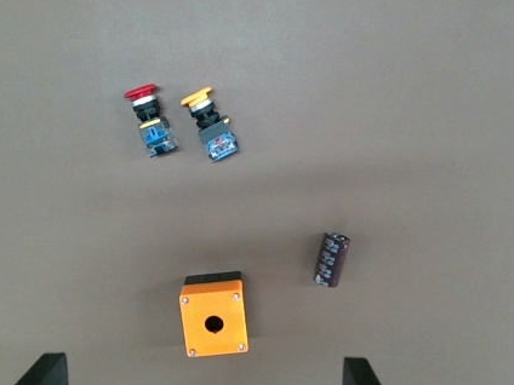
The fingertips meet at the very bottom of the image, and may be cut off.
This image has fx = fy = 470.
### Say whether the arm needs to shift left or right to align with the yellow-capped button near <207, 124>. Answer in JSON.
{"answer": "left"}

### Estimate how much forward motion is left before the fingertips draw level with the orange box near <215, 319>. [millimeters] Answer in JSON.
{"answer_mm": 374}

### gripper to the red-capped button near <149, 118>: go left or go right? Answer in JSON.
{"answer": "left"}

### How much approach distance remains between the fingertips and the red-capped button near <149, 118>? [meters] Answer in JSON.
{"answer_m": 0.380}

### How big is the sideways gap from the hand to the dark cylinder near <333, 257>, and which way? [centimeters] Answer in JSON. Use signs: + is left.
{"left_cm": -12.5}

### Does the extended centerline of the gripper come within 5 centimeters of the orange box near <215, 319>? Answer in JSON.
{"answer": false}

